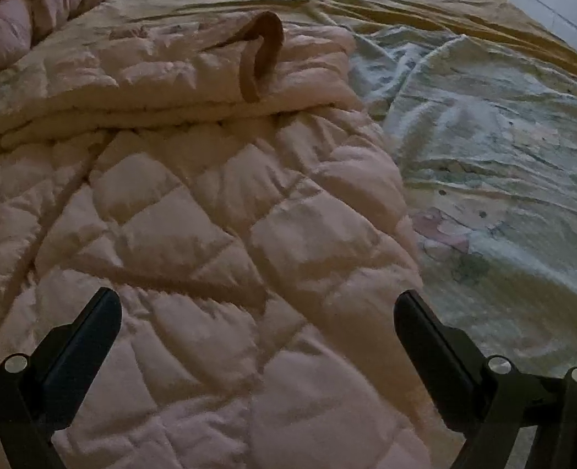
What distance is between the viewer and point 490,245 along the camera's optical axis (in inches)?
8.70

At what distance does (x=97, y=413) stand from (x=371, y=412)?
0.432ft

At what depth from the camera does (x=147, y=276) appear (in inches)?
7.52

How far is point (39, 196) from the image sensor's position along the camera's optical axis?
24.1 centimetres

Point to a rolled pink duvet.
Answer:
(2, 24)

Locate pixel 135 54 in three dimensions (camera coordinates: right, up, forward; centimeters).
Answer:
(-18.1, 21.4, 33.2)

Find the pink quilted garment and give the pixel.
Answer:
[205,251]

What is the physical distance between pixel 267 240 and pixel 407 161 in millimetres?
154

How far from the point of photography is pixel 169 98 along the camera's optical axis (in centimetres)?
28.0

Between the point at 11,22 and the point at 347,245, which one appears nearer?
the point at 347,245

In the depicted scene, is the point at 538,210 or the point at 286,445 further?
the point at 538,210

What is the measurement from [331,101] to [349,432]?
10.38 inches

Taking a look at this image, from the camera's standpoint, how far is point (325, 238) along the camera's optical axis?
199mm

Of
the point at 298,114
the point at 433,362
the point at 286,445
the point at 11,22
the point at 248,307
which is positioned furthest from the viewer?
the point at 11,22

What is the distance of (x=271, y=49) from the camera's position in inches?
12.46

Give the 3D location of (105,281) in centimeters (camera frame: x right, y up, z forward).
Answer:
(-11.2, -3.1, 18.7)

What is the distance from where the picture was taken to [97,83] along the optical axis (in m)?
0.285

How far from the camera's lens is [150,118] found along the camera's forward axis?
29.4 centimetres

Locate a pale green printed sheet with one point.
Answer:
(535, 179)

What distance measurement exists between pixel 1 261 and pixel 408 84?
17.56 inches
